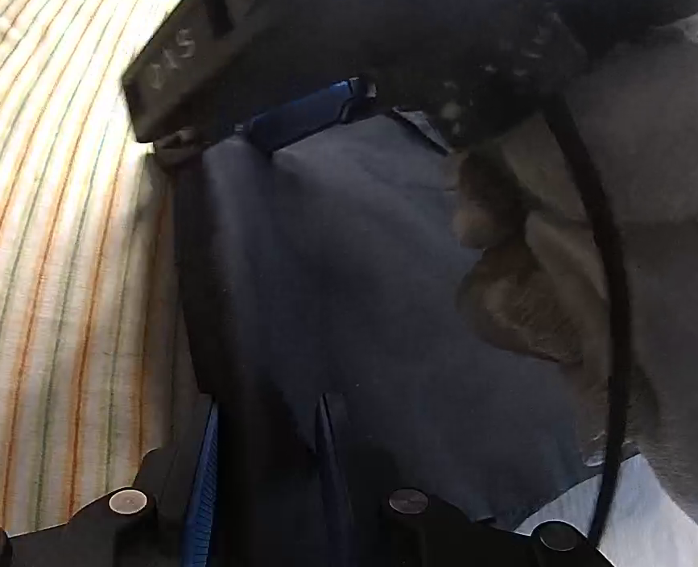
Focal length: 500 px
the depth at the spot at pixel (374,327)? The spot at pixel (374,327) sits about 18.4 cm away.
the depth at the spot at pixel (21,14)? The spot at pixel (21,14) sits about 18.4 cm away.
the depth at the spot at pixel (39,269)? The spot at pixel (39,269) sits about 14.3 cm away.
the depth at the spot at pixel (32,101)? The spot at pixel (32,101) sits about 16.8 cm away.
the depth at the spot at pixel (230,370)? The spot at pixel (230,370) sits about 13.7 cm away.
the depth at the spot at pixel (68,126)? The spot at pixel (68,126) sits about 17.3 cm away.
